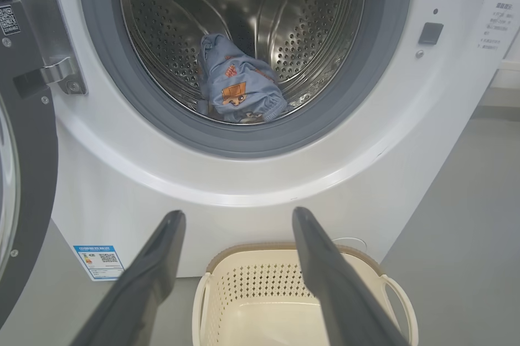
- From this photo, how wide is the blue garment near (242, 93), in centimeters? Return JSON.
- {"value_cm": 14.5}
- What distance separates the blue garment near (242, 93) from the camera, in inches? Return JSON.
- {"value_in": 15.0}
